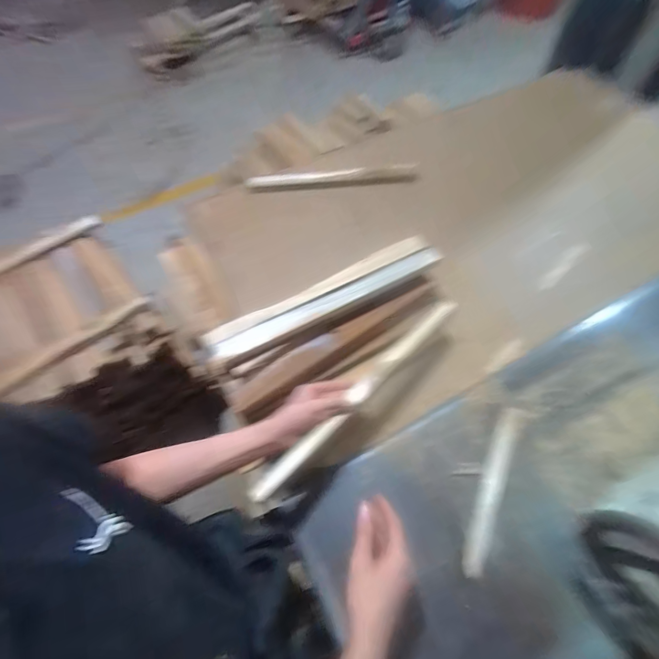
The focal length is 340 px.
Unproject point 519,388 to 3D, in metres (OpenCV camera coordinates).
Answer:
(0.362, 0.113, 0.653)

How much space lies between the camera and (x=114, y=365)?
82.2 centimetres

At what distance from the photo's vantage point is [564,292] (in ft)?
2.606

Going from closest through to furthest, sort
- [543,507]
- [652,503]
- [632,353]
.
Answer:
1. [652,503]
2. [543,507]
3. [632,353]

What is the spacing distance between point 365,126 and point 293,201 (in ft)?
3.582

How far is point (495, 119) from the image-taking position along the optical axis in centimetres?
105.5

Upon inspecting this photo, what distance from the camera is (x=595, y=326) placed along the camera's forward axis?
0.720 m

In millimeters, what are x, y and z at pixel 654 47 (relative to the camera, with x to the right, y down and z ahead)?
(1183, -1027, 1251)

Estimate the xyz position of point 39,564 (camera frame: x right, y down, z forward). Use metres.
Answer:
(-0.151, 0.122, 0.178)

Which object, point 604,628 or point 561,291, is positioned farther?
point 561,291

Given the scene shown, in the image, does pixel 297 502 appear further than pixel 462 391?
No

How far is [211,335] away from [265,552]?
0.354 m

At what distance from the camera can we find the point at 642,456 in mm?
596

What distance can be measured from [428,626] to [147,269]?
0.983 meters

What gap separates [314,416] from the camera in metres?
0.511

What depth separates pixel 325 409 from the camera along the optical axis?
518 millimetres

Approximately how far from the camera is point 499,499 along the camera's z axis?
57.0cm

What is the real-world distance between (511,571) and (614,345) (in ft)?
1.593

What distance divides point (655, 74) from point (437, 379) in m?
1.581

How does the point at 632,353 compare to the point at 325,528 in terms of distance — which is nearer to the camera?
the point at 325,528

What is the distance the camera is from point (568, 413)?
2.065 ft

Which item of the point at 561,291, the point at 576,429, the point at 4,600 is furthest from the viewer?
the point at 561,291

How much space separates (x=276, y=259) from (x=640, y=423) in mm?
918
